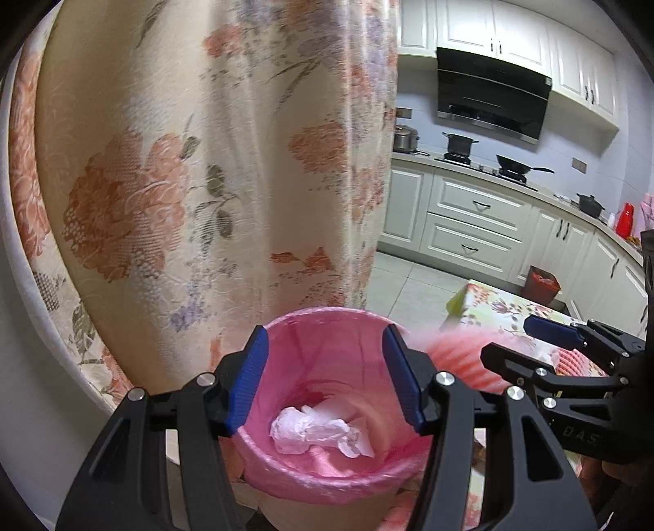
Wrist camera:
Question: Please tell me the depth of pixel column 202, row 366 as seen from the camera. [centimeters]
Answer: about 19.4 cm

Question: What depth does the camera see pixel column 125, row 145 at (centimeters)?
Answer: about 9.5 cm

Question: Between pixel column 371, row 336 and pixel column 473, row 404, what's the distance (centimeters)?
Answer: about 28.7 cm

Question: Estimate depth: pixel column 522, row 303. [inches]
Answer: about 18.8 in

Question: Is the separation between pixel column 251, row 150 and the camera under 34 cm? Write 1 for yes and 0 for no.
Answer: 1

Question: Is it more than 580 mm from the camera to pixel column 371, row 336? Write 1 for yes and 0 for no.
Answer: 0

